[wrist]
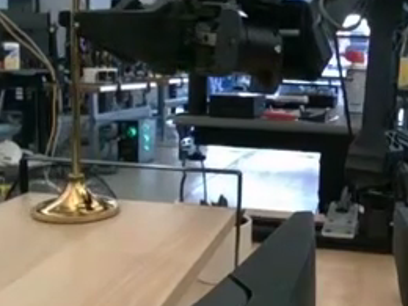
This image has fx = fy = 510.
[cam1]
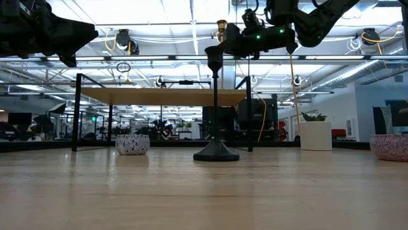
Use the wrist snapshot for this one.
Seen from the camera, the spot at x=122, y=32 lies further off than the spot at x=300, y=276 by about 13.0 inches.
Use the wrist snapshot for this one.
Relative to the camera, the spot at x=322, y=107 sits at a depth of 56.9 inches.
